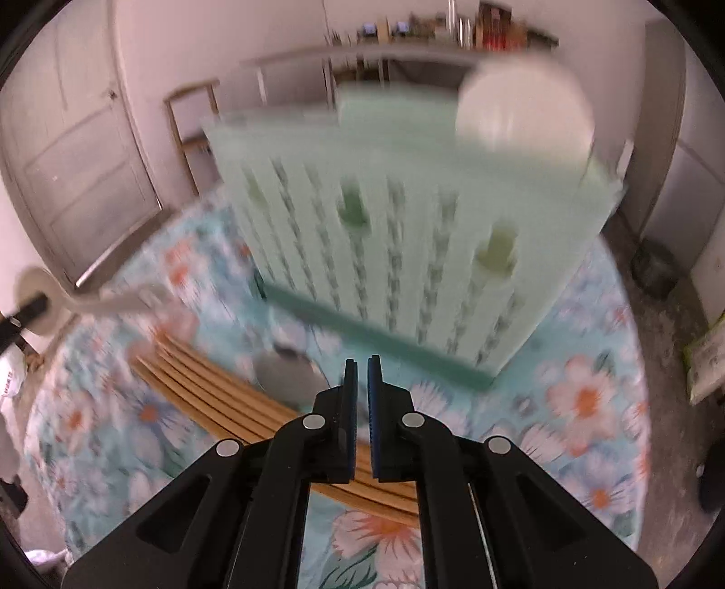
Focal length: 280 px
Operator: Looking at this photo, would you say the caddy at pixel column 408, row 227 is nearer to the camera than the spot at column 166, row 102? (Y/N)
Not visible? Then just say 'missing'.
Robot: Y
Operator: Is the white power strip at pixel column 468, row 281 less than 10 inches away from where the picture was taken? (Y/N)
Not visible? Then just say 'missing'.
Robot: missing
